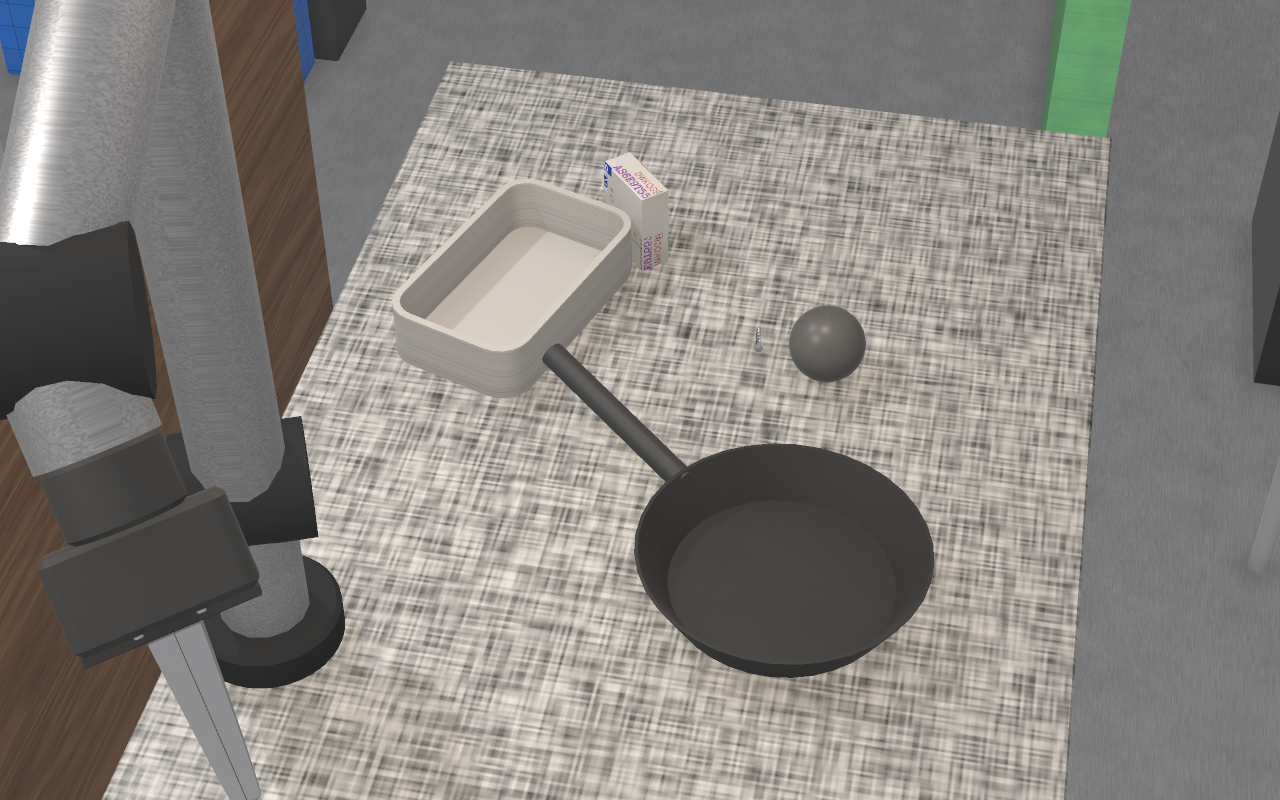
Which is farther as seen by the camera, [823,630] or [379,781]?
[823,630]

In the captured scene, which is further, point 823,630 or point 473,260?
point 473,260

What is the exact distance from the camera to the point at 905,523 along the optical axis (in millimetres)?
1730

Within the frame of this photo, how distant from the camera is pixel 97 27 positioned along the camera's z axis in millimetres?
1083

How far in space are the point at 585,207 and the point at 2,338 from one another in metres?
1.023

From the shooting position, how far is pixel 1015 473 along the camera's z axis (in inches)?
71.55

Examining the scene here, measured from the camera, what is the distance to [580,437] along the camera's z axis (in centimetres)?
185.0

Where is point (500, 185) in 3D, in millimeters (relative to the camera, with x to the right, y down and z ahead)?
(-139, -214, 2112)

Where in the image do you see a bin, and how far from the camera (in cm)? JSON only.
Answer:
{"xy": [512, 287], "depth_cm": 199.3}

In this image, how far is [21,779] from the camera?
1.853 m

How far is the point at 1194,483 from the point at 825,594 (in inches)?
51.02

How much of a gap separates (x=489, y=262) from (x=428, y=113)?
0.847 ft

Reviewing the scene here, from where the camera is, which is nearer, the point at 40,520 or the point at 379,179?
the point at 40,520

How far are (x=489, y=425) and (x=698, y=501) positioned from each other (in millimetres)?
214

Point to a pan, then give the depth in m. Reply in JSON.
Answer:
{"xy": [770, 546], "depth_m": 1.750}

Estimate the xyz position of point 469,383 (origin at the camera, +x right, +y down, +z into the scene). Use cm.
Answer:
(-15.2, -1.5, 189.1)

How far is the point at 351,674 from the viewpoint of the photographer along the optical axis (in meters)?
1.656

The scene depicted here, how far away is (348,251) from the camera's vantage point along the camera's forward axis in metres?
3.221

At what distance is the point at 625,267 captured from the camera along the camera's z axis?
1.991 m
